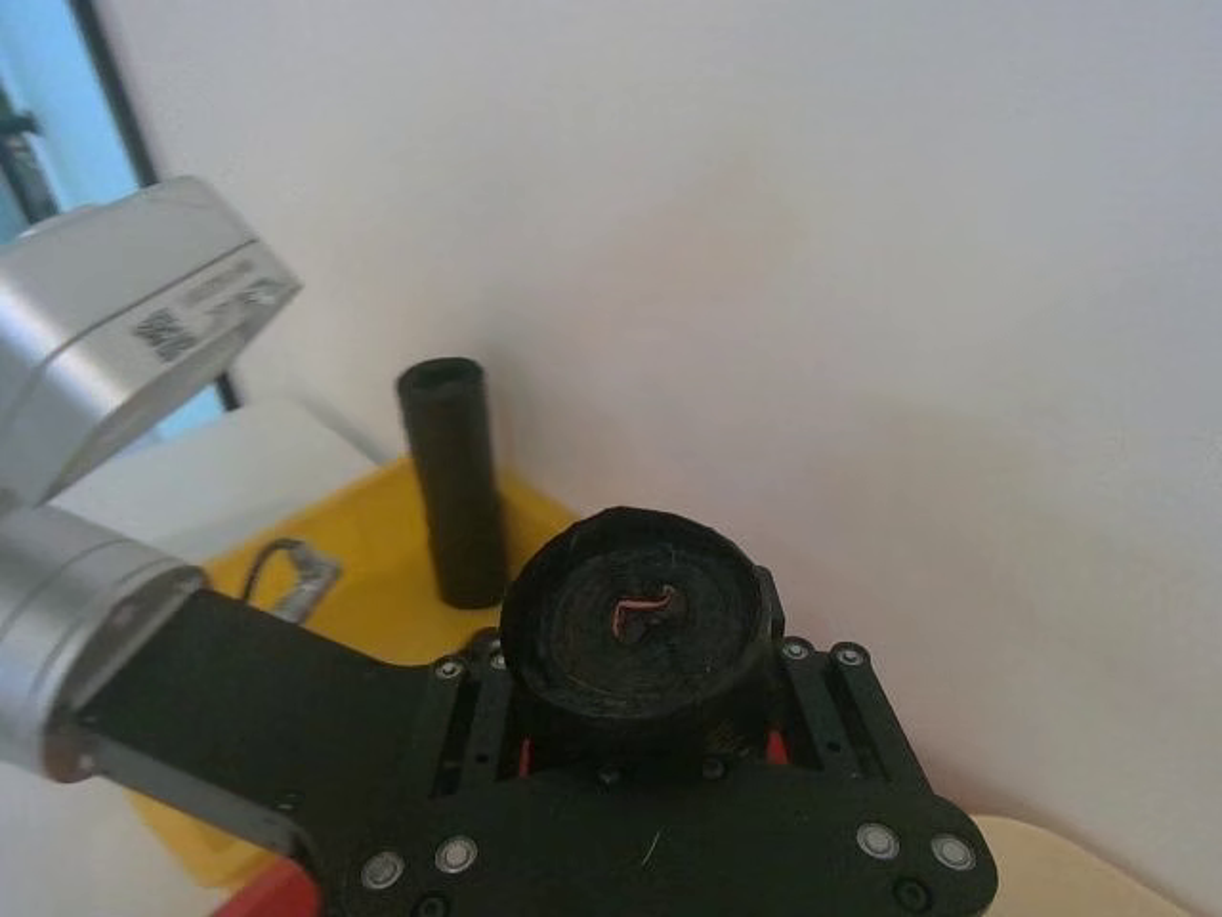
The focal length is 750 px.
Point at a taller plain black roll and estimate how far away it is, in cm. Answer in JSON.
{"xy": [443, 400], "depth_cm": 37.7}
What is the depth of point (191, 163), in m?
0.628
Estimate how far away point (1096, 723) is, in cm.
25.8
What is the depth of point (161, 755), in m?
0.132
